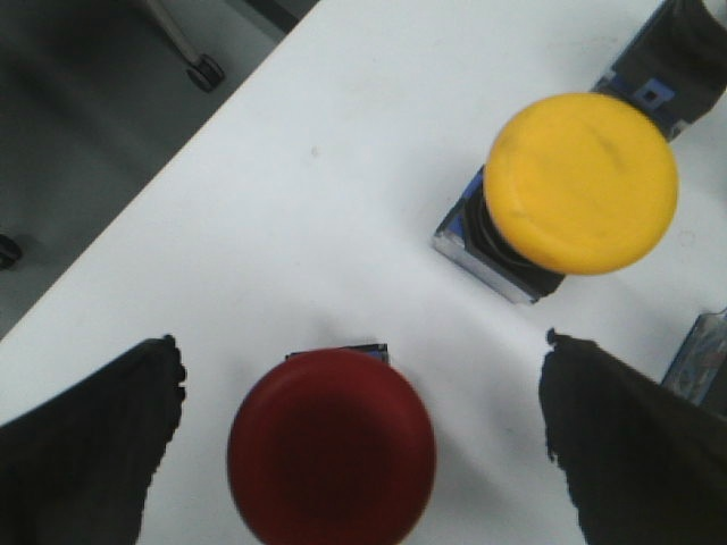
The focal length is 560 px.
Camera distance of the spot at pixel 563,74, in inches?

7.7in.

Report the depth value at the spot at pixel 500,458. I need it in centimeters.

17.2cm.

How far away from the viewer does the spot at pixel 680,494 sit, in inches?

2.7in.

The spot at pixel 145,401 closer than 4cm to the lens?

No.

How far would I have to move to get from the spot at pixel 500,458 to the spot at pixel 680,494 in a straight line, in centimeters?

10.9cm.

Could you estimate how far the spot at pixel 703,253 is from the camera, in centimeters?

18.5cm.

